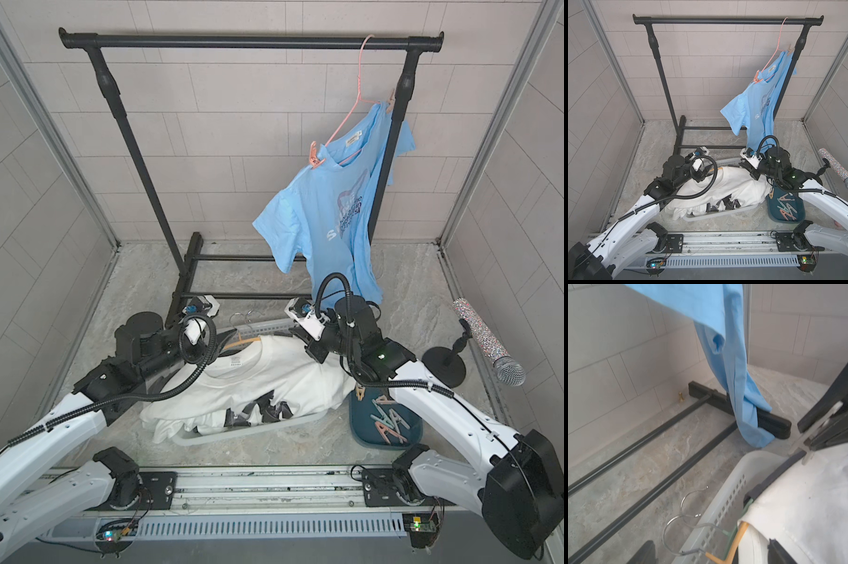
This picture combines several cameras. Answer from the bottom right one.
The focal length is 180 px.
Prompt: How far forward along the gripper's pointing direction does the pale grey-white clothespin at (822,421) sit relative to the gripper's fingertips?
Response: about 4.3 in

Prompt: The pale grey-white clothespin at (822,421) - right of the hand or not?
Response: yep

